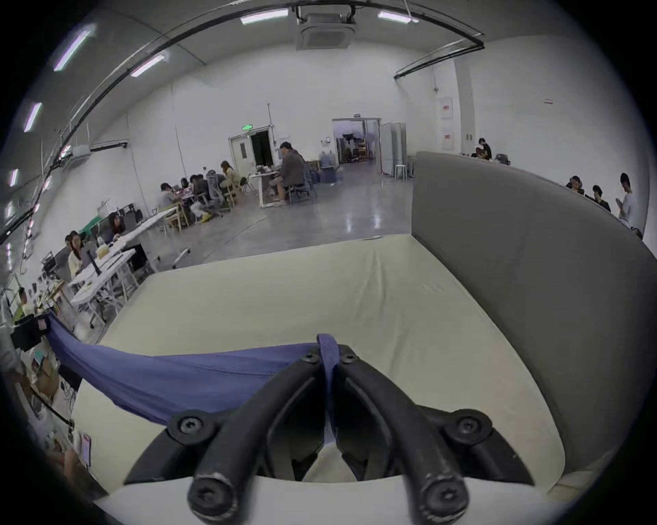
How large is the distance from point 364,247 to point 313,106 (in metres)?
6.42

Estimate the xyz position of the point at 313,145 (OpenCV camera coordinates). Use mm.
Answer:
(-498, -3947, 5750)

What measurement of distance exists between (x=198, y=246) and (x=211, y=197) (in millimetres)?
1574

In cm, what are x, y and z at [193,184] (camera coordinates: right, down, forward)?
(-310.7, -180.0, 353.0)

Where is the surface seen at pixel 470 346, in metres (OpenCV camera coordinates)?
(0.451, 0.267, 0.473)

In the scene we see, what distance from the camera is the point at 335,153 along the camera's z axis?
5854 millimetres

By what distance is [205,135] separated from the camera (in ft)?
15.77

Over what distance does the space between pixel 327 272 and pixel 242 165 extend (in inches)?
257.87

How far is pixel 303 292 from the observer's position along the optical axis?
0.82 metres

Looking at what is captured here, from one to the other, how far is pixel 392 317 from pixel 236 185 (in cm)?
559.2

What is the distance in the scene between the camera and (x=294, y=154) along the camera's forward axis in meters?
3.32

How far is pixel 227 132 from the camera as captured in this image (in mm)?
4954

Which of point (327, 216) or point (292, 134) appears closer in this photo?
point (327, 216)

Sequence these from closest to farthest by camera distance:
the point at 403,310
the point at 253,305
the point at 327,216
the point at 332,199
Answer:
1. the point at 403,310
2. the point at 253,305
3. the point at 327,216
4. the point at 332,199

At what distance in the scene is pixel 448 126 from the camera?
507.6cm

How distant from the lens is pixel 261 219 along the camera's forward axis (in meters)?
3.45

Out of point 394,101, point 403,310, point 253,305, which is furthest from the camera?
point 394,101

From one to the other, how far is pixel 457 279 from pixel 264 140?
22.213ft

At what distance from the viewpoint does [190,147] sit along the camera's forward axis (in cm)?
487.0

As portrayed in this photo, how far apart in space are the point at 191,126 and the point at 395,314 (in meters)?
7.91

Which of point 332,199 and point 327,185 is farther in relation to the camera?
point 327,185

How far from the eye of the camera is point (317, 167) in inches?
220.30

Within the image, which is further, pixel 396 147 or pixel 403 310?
pixel 396 147
